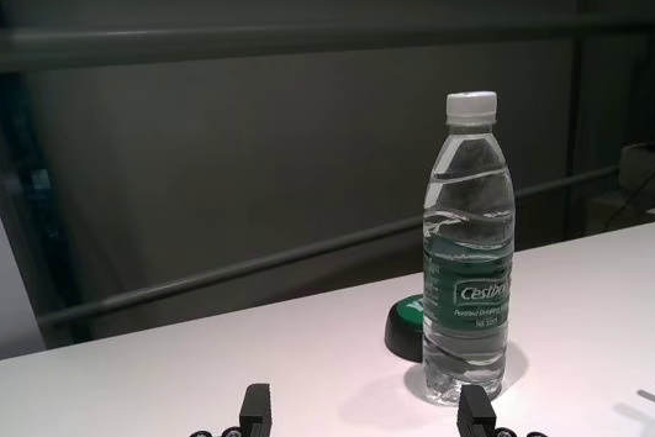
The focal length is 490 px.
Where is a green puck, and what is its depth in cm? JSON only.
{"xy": [406, 316], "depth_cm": 44.5}
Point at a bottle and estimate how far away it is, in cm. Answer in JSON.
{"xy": [469, 205], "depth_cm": 32.0}
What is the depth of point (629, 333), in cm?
45.3
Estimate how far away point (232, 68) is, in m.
0.883
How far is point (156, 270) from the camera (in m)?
0.942
